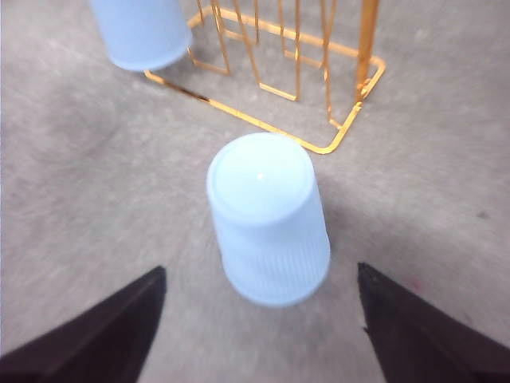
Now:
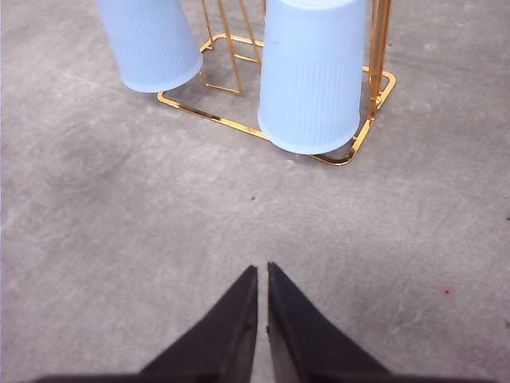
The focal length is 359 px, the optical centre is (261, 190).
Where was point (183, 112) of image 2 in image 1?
[170, 89]
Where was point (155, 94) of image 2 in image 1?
[141, 71]
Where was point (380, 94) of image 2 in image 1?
[368, 81]
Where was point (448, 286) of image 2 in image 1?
[416, 279]
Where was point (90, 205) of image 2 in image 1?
[74, 183]
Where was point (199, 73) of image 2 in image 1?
[187, 49]
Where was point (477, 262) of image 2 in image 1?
[445, 256]
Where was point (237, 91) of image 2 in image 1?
[225, 70]
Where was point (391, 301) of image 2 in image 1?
hidden
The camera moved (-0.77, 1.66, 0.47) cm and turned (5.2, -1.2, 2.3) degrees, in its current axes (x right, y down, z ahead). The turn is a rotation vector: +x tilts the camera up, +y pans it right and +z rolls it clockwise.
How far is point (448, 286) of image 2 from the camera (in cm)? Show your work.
In image 1: (416, 279)
Lens distortion: small
With the camera's turn undone = (416, 279) rotated by (-5.2, 1.2, -2.3) degrees = (434, 309)
Disparity in y = 309 - 286 = 23 px
Pixels from centre = 309 - 190 = 119 px
Depth = (focal length · move down - pixels from centre · move ahead) / disparity = (359 · 1.66 - 119 · 0.47) / 23 = (595.94 - 55.93) / 23 = 540.01 / 23 = 23.5 cm
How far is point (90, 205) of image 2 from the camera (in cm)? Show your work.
In image 1: (74, 183)
Lens distortion: small
With the camera's turn undone = (74, 183) rotated by (-5.2, 1.2, -2.3) degrees = (83, 223)
Disparity in y = 223 - 205 = 18 px
Pixels from centre = 223 - 190 = 33 px
Depth = (focal length · move down - pixels from centre · move ahead) / disparity = (359 · 1.66 - 33 · 0.47) / 18 = (595.94 - 15.51) / 18 = 580.43 / 18 = 32.2 cm
